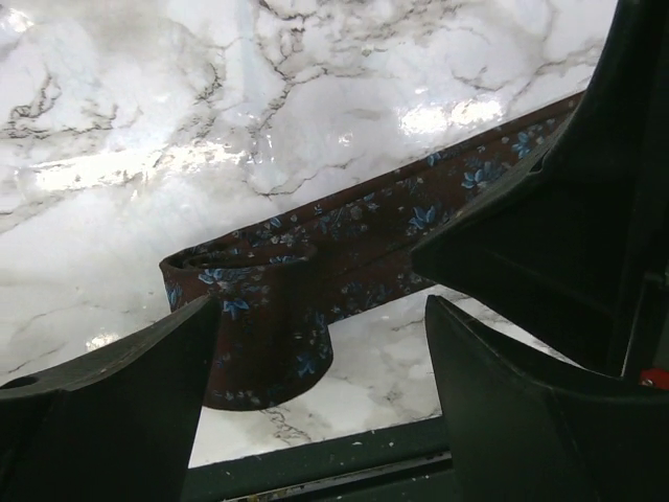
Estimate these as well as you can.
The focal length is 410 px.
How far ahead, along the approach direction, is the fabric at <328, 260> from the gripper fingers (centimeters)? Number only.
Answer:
5.6
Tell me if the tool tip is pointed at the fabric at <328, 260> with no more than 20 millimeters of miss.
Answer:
no
